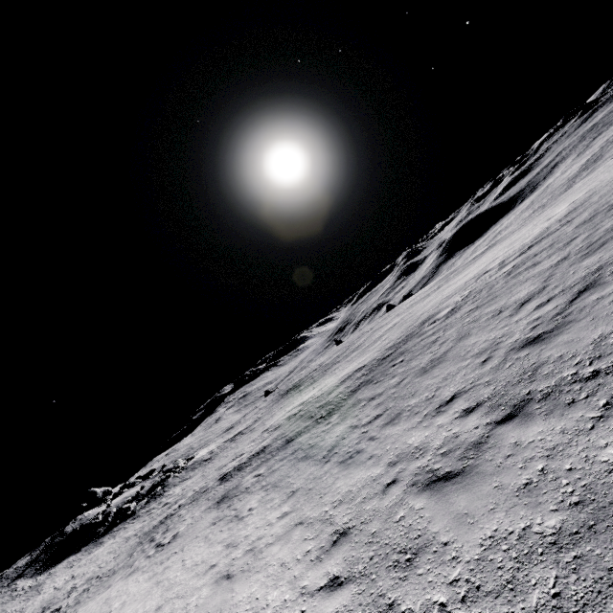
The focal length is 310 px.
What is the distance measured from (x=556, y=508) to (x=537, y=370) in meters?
3.21

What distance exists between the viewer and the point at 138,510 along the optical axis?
32.1 meters

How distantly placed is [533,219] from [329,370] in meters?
21.8

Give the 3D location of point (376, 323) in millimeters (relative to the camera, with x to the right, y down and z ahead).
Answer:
(8750, 2083, 38094)

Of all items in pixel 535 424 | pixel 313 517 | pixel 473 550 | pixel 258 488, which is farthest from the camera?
pixel 258 488

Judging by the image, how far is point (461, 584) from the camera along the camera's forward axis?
353cm

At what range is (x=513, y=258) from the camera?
51.0 feet

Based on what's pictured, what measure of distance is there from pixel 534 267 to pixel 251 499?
14.0 meters

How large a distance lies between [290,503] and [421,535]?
5636 mm

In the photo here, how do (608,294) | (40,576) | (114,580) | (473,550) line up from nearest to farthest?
(473,550) < (608,294) < (114,580) < (40,576)

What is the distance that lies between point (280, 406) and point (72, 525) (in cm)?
2890

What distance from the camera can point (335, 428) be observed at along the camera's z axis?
12.6m

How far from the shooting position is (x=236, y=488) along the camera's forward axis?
15.0m

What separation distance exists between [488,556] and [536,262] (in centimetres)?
1180

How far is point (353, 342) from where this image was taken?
37.5 m

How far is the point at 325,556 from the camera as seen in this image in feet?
18.9

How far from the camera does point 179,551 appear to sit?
11.5 metres

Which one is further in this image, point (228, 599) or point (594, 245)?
point (594, 245)

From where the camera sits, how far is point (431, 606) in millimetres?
3559

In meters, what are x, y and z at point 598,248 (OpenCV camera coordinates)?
(8.33, -1.65, 8.75)

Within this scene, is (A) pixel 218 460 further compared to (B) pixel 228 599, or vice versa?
(A) pixel 218 460

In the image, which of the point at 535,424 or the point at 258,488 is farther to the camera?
the point at 258,488

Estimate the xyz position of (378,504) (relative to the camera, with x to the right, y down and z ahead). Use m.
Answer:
(1.41, 3.86, 5.98)
